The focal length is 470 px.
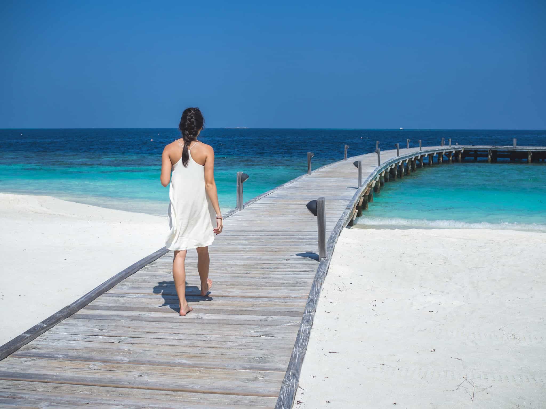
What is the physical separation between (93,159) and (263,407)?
4089 centimetres

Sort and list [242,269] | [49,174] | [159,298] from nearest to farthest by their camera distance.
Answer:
[159,298]
[242,269]
[49,174]

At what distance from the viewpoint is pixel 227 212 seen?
9445 millimetres

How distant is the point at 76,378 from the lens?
3.30 meters

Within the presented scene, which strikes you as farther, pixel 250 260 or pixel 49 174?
pixel 49 174

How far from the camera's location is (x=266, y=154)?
47.9 m

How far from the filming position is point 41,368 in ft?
11.2

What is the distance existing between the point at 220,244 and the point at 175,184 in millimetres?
3237

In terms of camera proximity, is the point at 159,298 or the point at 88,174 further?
the point at 88,174

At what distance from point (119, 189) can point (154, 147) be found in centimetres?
3984

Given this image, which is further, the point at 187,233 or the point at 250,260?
the point at 250,260

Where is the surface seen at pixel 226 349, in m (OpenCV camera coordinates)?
(-0.37, 1.16, 3.74)

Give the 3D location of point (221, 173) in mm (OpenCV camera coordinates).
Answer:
(-3311, -1977, 30109)

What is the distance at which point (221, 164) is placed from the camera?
37031 millimetres

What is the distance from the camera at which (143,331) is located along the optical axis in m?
4.05

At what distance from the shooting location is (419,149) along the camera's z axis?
32.1 m

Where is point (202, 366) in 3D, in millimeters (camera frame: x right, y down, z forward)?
(-525, 1202, 3477)

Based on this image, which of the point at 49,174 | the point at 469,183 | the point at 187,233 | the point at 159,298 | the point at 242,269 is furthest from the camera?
the point at 49,174

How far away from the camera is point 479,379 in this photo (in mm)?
4473

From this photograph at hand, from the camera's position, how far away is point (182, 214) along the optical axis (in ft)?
13.3

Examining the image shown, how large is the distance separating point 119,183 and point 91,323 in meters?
21.5

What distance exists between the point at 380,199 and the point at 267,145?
166 ft

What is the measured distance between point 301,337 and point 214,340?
2.38 feet
